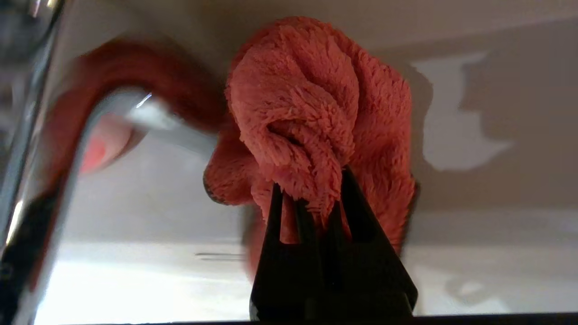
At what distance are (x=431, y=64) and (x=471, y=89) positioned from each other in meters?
0.023

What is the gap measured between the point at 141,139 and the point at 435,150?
0.610ft

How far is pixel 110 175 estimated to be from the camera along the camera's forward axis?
7.93 inches

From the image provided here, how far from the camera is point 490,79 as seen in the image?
13.7 cm

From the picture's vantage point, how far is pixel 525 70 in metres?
0.142

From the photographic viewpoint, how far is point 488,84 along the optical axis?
13.7cm

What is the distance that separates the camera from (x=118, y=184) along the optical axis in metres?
0.198

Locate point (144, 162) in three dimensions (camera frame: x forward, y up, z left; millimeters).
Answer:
(195, 1, 100)

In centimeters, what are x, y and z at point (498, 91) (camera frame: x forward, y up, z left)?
(13.6, 3.5, -9.9)

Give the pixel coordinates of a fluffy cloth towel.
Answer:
(316, 112)

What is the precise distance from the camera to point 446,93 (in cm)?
14.2

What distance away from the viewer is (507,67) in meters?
0.141

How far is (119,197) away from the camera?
0.642 ft
